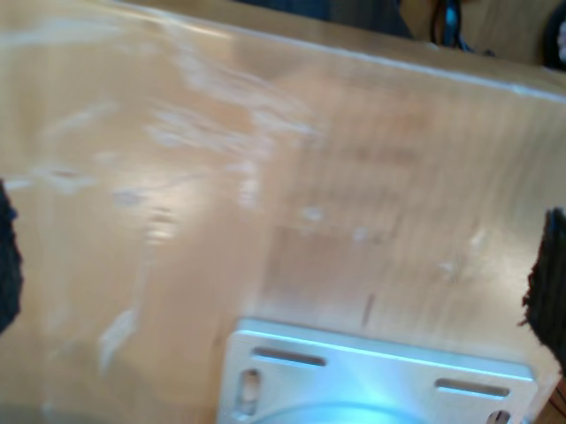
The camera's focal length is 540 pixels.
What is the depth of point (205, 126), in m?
0.19
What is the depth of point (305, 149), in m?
0.19
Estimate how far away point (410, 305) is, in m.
0.22
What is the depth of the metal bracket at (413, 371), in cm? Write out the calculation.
True size ≈ 12.9 cm
Opposite edges: (224, 371), (532, 371)
Apparent size = 532 − 224 = 308 px
Distance = focal length × true size / apparent size = 540 × 12.9 / 308 = 22.6 cm
